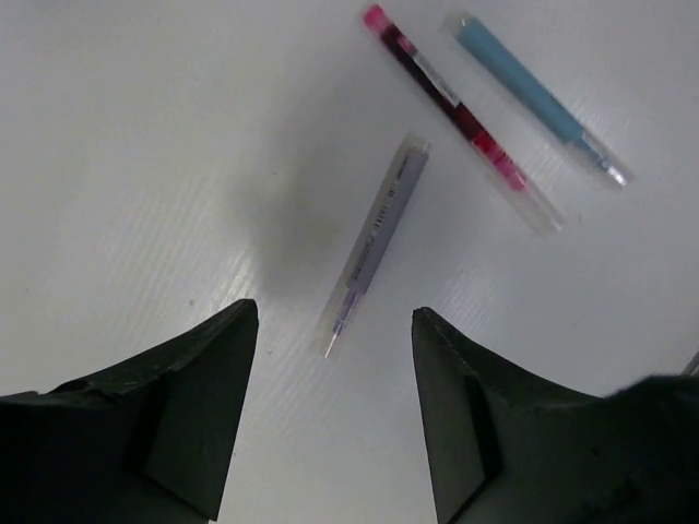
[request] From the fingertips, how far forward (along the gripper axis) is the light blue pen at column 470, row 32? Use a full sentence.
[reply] The forward offset of the light blue pen at column 470, row 32 from the gripper's fingertips along the tool axis is 129 mm.
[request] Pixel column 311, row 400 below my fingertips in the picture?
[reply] Yes.
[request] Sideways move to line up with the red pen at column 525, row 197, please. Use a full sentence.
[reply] For the fingers to line up with the red pen at column 525, row 197, the hand should shift 96 mm to the right.
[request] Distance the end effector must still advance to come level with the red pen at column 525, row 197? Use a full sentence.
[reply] The approach depth from the fingertips to the red pen at column 525, row 197 is about 86 mm.
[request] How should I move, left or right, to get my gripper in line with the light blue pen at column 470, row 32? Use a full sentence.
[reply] From the hand's current position, the light blue pen at column 470, row 32 is to the right.
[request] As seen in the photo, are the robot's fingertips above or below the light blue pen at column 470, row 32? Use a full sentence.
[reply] The robot's fingertips appear below the light blue pen at column 470, row 32 in the photo.
